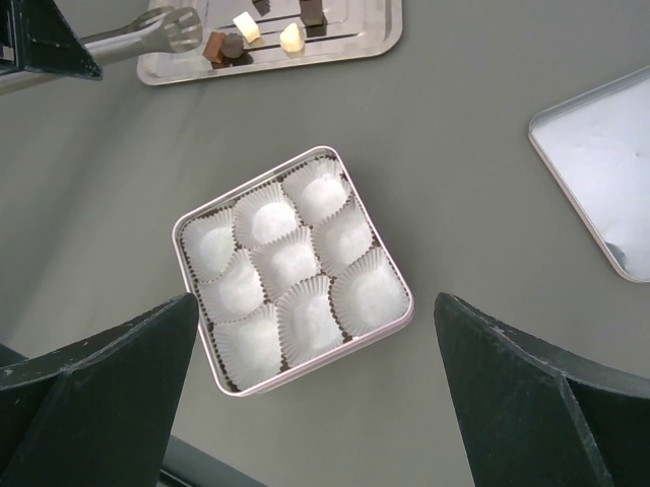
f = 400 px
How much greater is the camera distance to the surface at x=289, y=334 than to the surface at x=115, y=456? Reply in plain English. Something like 27.6 cm.
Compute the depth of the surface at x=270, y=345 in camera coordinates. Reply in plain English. The camera is 37.4 cm from the surface at x=270, y=345.
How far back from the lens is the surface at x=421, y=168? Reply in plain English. It's 41.1 cm away.
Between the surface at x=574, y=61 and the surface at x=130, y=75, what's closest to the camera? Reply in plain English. The surface at x=574, y=61.
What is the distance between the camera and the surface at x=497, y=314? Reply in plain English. Estimated at 35.6 cm.
